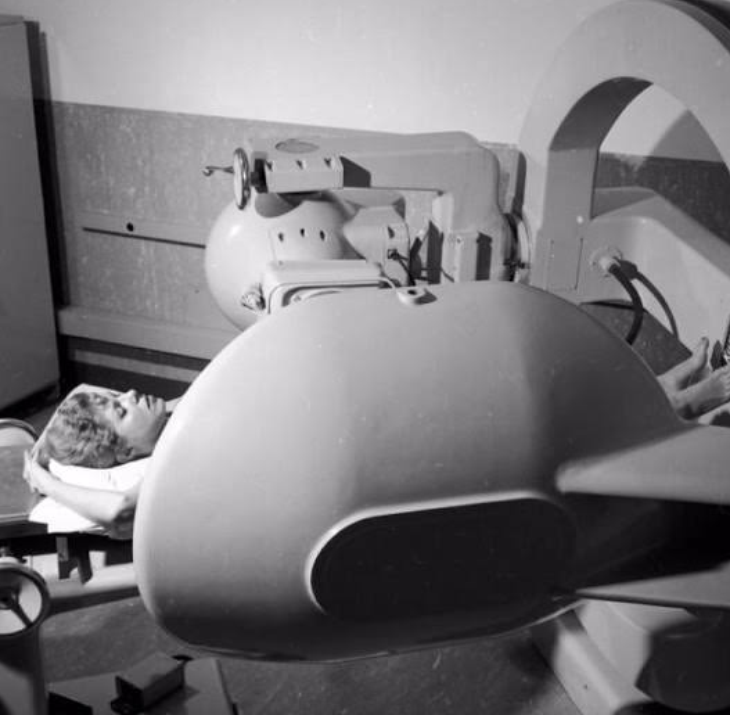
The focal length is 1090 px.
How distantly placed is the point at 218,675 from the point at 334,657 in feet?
2.83

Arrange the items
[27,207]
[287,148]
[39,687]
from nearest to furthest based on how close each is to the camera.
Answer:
1. [39,687]
2. [287,148]
3. [27,207]

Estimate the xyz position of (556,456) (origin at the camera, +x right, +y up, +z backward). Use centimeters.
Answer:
(23, -12, -129)

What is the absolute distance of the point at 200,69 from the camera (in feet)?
11.3

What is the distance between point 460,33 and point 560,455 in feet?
6.72

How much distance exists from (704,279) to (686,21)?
0.51 meters

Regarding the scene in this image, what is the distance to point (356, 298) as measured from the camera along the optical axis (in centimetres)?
133

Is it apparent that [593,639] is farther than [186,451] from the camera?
Yes

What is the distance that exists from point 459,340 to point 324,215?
1106mm

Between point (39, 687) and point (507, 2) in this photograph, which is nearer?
point (39, 687)

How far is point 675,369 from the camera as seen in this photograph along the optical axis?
72.7 inches

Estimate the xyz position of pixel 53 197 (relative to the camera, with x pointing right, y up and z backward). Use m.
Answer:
(-1.10, 0.56, -3.85)

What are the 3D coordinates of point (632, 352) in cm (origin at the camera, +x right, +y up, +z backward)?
(34, 1, -139)

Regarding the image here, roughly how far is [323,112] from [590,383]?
2185 mm

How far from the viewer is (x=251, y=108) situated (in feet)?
11.2

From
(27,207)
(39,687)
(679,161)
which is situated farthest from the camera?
(27,207)

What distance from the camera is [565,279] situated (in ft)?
7.48

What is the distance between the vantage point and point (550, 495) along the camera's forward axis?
1.30 metres

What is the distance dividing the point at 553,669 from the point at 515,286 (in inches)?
56.1

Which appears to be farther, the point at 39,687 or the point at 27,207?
the point at 27,207

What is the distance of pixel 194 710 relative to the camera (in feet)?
6.92

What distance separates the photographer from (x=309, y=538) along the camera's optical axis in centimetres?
126

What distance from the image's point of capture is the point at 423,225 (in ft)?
11.0
